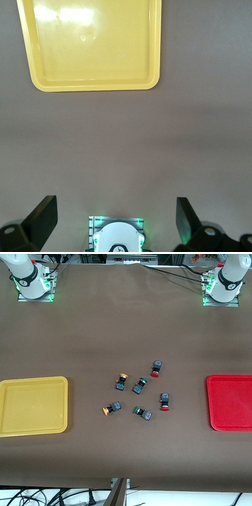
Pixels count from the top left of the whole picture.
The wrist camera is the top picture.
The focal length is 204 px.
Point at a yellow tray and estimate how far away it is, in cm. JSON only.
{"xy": [91, 44], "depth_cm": 52.6}
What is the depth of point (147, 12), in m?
0.50
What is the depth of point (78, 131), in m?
0.61
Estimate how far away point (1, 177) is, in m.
0.66
